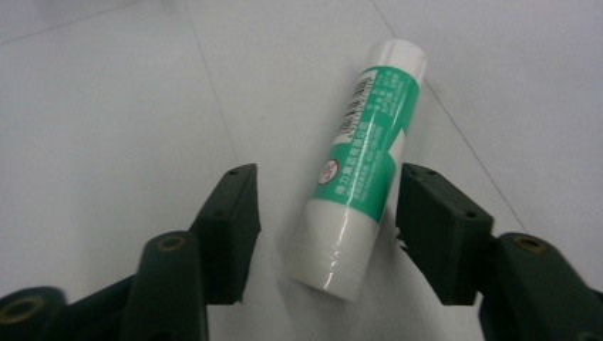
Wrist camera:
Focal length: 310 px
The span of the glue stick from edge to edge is 0.02 m.
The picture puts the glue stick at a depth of 0.09 m.
